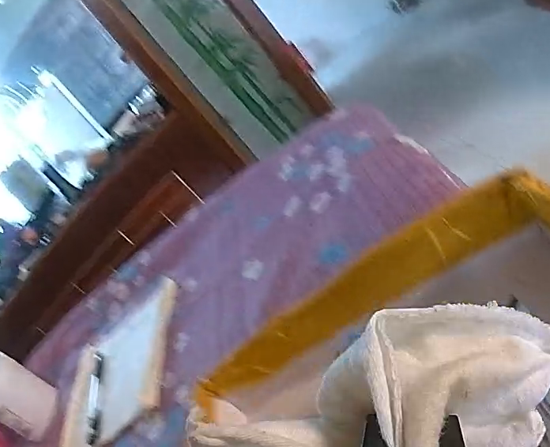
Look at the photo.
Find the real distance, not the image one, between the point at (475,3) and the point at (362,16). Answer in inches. 47.7 inches
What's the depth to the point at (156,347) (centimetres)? 45.9 centimetres
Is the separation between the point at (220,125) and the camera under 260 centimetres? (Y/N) Y
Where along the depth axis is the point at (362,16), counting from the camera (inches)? 160.5 inches
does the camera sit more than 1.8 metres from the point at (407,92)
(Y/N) Y
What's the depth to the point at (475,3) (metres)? 3.084 metres
